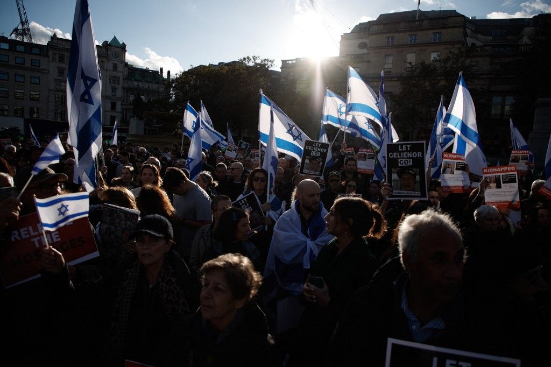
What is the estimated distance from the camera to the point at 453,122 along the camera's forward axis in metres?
8.44

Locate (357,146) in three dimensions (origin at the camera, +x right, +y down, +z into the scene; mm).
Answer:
(10150, -4626, 47031)

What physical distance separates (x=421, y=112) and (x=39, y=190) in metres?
34.8

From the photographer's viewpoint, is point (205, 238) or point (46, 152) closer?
point (46, 152)

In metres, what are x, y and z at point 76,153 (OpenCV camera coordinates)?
(-2.08, -0.31, 3.96)

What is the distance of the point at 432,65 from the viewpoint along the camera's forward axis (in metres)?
33.3

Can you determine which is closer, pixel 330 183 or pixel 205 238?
pixel 205 238

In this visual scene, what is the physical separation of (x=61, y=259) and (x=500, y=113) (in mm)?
49067

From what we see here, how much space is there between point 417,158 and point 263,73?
129 ft

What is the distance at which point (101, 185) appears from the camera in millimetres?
6352

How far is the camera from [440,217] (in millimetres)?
1909

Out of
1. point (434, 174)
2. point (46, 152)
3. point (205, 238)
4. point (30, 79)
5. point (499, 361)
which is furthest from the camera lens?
point (30, 79)

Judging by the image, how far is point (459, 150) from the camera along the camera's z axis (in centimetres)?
826

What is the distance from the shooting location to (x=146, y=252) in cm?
257

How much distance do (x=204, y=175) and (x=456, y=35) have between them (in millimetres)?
48071

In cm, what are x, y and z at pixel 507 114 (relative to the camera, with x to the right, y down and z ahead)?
(2538, -758, 4166)

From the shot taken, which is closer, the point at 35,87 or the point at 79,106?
the point at 79,106

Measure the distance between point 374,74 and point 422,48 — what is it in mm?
6304

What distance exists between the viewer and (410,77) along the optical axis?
34406 mm

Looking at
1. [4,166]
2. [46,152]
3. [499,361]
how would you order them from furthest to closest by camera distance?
[4,166] → [46,152] → [499,361]

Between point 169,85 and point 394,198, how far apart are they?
4702 cm

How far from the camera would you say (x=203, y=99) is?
43094 mm

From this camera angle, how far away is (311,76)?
41.4 metres
